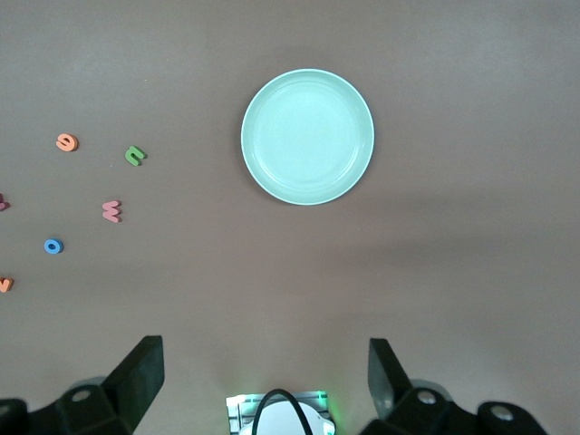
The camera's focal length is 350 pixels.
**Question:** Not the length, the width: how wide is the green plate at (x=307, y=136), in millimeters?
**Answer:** 200

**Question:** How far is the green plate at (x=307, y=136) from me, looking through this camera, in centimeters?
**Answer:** 53.8

